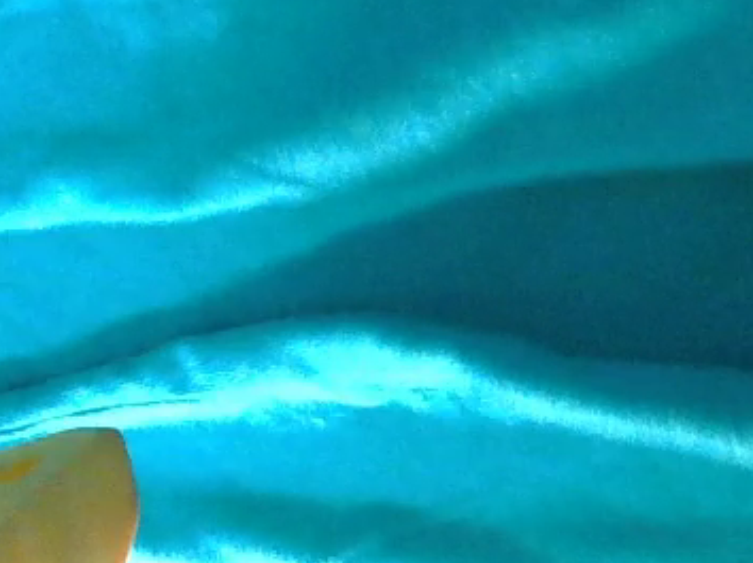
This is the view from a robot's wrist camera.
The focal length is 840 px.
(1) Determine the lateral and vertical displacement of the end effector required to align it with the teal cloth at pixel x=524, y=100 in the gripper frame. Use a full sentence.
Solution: To aim the arm at the teal cloth, jog it 0.6 centimeters right and 3.6 centimeters up.
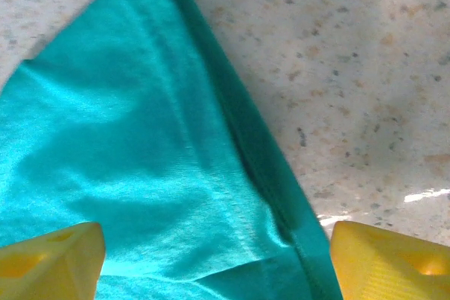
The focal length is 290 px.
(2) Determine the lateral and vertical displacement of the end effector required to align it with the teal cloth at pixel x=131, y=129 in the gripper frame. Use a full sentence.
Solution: To aim the arm at the teal cloth, jog it 3.8 centimeters left and 1.3 centimeters up.
